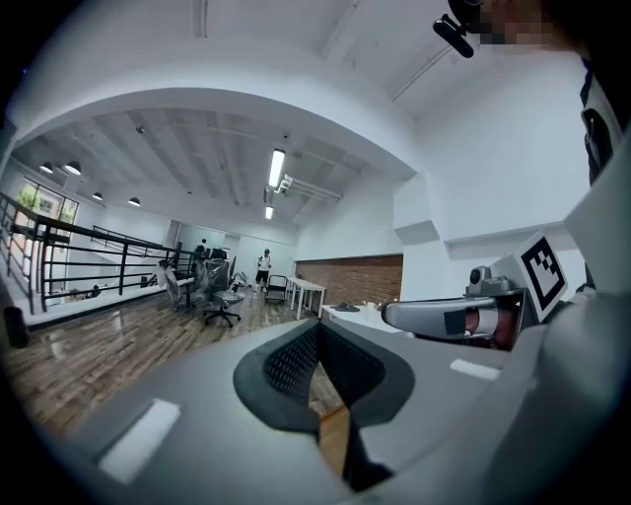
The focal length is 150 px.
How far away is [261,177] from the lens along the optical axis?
3.679 m

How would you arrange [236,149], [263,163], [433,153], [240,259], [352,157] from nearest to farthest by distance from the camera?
[433,153], [352,157], [236,149], [263,163], [240,259]

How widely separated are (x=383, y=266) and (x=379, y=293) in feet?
1.169

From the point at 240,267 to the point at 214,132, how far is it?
418.5 cm

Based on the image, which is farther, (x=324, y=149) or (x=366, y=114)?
(x=324, y=149)

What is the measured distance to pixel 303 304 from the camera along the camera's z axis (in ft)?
13.778

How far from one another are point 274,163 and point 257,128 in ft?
2.398

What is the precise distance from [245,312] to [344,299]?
2058 millimetres

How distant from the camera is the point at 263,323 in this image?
248.0 centimetres

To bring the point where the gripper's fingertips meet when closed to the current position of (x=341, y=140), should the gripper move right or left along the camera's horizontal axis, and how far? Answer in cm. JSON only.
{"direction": "right", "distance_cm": 18.4}

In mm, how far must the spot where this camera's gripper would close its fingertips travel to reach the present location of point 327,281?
3270

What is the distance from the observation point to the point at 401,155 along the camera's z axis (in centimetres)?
109.5

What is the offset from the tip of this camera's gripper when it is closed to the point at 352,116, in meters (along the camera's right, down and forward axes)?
(0.272, -1.094, 0.830)

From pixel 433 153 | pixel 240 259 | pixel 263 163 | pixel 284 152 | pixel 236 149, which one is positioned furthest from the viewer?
pixel 240 259

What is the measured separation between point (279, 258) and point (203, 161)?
12.940 feet

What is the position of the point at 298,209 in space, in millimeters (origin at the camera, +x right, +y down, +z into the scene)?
(-635, -1270, 4851)

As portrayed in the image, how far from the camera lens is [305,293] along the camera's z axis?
4.323 meters

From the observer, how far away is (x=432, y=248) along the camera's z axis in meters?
1.103

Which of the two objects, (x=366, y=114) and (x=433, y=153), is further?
(x=433, y=153)

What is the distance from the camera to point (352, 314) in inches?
51.30

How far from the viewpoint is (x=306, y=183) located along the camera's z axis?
278.1 cm

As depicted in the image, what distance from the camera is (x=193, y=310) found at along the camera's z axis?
6.904 feet

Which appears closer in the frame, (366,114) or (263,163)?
(366,114)

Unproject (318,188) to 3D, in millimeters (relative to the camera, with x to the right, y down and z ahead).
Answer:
(34, -1189, 2888)

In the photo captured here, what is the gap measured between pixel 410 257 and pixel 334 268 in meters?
1.919

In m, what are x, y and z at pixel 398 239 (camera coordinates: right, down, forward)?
(0.927, -0.095, 1.568)

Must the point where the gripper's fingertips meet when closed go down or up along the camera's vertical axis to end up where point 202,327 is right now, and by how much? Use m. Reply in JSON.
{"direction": "down", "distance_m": 1.104}
